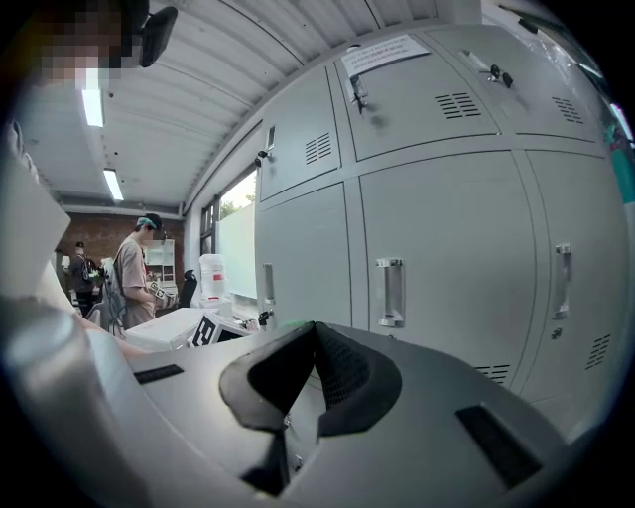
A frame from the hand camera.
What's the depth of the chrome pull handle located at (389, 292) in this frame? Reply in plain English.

The camera is 8.6 inches from the chrome pull handle located at (389, 292).

